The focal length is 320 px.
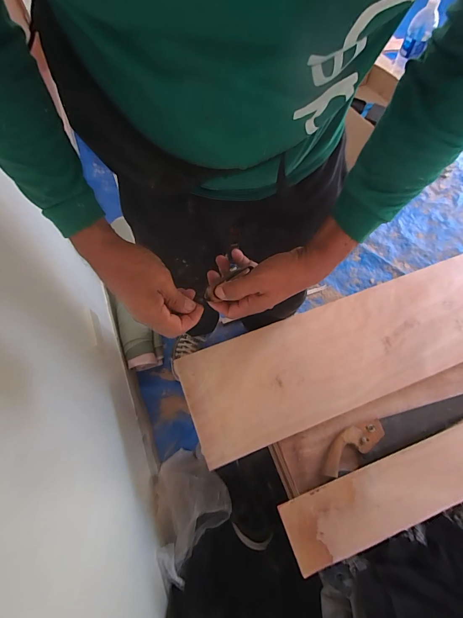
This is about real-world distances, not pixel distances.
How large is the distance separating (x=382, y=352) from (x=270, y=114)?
71.9 cm

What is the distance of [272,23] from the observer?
0.199 meters

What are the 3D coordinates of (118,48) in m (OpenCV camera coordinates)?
(-0.084, -0.195, 0.241)

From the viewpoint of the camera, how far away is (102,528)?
0.641 m

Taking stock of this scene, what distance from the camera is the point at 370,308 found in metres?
0.892

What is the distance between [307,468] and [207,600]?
0.346 meters

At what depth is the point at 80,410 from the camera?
681 mm

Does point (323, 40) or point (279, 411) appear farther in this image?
point (279, 411)

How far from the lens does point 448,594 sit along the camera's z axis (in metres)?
0.555

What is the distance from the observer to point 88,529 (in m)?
0.596

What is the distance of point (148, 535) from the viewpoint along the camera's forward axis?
0.790 meters

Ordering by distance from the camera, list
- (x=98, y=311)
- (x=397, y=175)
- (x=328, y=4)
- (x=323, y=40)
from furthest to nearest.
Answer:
(x=98, y=311), (x=397, y=175), (x=323, y=40), (x=328, y=4)

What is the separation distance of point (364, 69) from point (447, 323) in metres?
0.788

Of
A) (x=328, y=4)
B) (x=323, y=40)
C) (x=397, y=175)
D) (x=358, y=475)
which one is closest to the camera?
(x=328, y=4)

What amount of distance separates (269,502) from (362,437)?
0.375 metres

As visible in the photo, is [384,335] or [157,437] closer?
[384,335]

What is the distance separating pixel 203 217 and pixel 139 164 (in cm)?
21.7

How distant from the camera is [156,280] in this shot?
0.391 meters

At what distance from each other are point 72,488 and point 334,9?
72.4 centimetres

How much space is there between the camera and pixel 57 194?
0.338 m

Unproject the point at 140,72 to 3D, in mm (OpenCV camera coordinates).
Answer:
(-73, -190, 259)

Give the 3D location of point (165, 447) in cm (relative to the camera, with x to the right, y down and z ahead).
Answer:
(-22.1, 46.0, 107.2)

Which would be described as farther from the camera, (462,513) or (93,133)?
(462,513)
